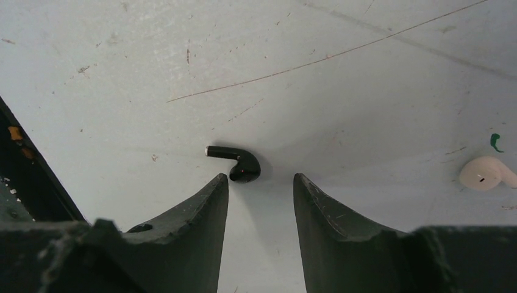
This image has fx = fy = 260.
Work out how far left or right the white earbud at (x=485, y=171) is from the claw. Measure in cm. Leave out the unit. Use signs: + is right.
11.2
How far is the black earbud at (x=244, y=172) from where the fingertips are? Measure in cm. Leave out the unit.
1.0
